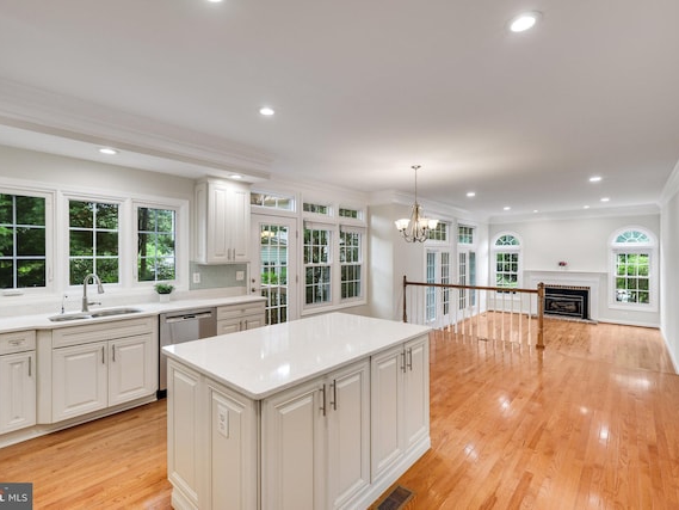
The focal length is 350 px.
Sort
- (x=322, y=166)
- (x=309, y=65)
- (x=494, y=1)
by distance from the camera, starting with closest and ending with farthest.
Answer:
(x=494, y=1) < (x=309, y=65) < (x=322, y=166)

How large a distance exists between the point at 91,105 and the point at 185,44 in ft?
4.27

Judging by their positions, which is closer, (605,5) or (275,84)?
(605,5)

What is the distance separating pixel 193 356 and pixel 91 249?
7.99ft

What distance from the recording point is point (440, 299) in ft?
24.8

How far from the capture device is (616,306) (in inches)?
316

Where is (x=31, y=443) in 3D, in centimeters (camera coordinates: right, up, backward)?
(-239, -146, -263)

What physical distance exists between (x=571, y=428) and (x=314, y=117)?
133 inches

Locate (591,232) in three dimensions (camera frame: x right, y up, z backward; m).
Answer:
(5.94, 0.54, -8.33)

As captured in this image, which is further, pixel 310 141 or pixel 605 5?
pixel 310 141

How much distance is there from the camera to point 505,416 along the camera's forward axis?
316cm

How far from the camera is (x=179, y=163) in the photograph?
3.45 metres

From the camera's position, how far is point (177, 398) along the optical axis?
1906 millimetres

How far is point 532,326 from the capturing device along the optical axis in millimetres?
7601

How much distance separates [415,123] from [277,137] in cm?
132

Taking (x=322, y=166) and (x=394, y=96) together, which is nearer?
(x=394, y=96)

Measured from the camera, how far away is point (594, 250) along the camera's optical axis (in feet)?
27.2

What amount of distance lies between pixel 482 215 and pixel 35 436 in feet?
30.9

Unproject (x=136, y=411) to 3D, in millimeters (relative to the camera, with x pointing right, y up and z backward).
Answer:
(-1889, -1453, -3177)

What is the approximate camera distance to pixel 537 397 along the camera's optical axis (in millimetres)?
3590

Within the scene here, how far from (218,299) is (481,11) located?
3722 millimetres

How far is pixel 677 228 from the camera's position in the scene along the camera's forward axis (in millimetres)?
4944

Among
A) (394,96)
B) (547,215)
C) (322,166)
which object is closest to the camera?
(394,96)
